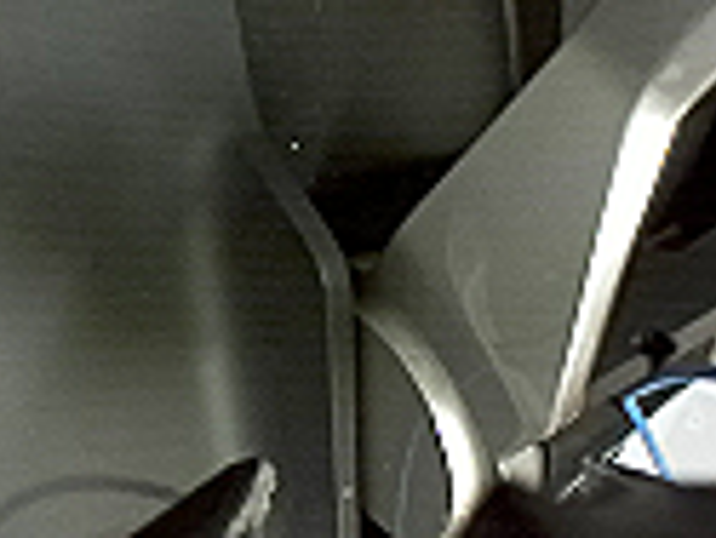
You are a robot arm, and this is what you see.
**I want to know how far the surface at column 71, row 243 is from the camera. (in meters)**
0.156 m

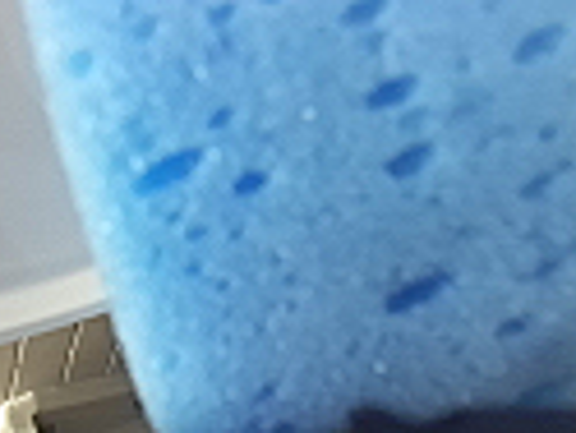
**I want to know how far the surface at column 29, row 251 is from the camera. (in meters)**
0.147 m

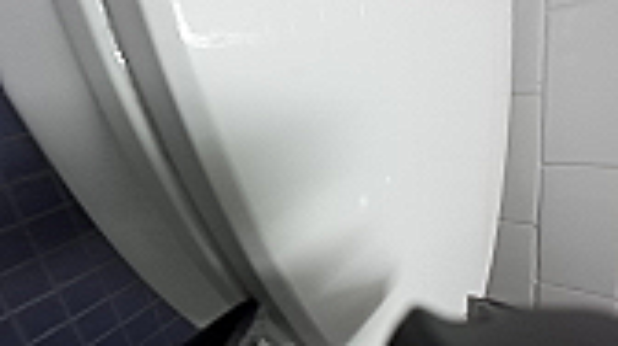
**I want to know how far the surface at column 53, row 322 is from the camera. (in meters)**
0.441 m

